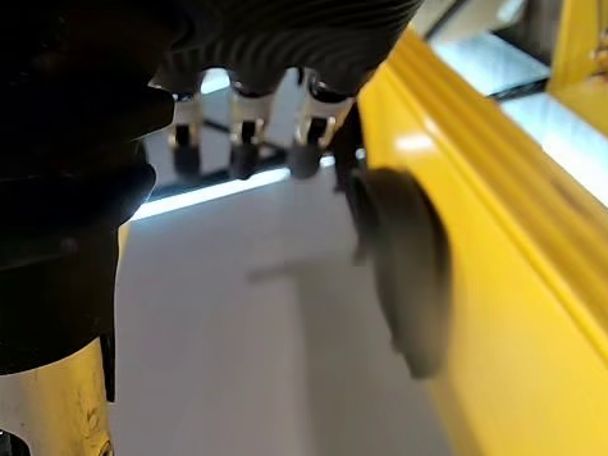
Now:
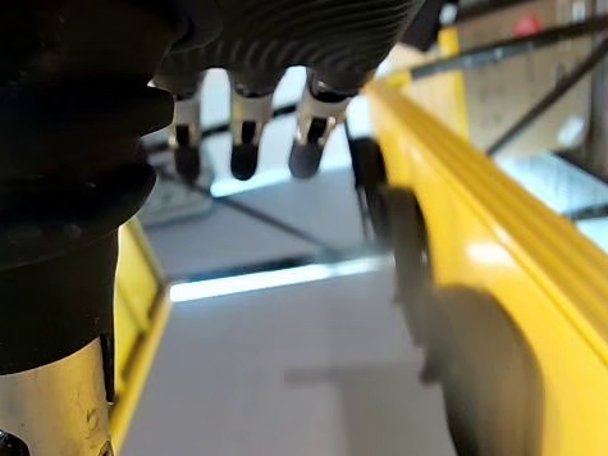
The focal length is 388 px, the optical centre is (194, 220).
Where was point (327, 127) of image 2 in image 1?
on the gripper
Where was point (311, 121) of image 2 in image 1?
on the gripper
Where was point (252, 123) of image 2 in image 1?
on the gripper
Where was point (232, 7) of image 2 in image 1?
on the gripper
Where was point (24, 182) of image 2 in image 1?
on the gripper
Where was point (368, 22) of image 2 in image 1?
on the gripper
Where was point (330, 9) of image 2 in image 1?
on the gripper
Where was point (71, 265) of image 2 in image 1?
on the gripper
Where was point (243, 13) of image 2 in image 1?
on the gripper
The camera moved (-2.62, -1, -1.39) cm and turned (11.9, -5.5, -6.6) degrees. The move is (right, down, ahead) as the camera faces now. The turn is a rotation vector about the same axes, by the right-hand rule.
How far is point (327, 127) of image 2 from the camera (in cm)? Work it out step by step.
Same point in image 1: it moves with the camera, so can't triangulate
Depth by eye ≈ 16.9 cm
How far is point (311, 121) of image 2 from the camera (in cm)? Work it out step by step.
Same point in image 1: it moves with the camera, so can't triangulate
Depth by eye ≈ 16.7 cm
